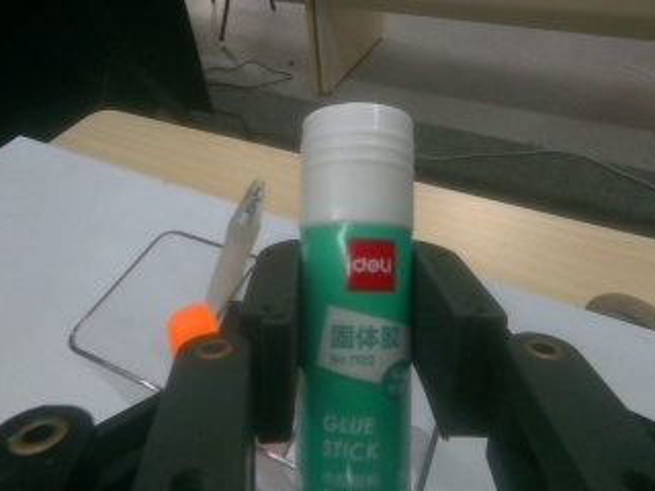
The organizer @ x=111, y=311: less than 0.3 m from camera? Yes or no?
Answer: yes
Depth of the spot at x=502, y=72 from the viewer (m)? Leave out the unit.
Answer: 1.82
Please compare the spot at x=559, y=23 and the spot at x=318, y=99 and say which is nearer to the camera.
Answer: spot at x=559, y=23
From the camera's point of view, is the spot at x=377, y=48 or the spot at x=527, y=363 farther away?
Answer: spot at x=377, y=48
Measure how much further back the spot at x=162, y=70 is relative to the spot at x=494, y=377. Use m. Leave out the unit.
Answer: 1.27
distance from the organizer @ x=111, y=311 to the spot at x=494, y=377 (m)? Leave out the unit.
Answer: 0.15
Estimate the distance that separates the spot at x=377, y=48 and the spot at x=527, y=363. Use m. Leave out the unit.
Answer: 2.20
